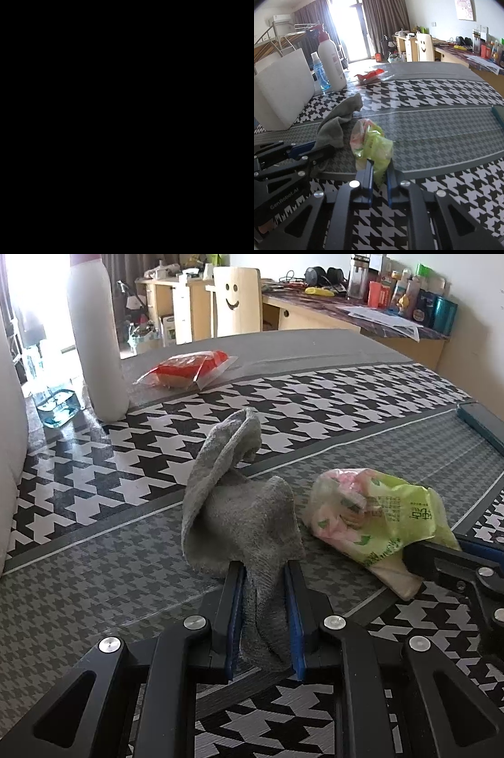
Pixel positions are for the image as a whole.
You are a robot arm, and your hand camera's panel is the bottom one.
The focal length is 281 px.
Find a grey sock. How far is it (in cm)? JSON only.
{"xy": [236, 508], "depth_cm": 12.3}
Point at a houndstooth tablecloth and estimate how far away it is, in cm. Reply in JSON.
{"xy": [352, 395], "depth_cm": 27.4}
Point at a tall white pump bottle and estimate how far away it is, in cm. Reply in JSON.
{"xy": [95, 321], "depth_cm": 15.3}
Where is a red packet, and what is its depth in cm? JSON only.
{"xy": [186, 367], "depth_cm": 24.8}
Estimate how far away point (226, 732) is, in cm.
8.5
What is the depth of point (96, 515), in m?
0.15
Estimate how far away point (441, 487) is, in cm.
19.0
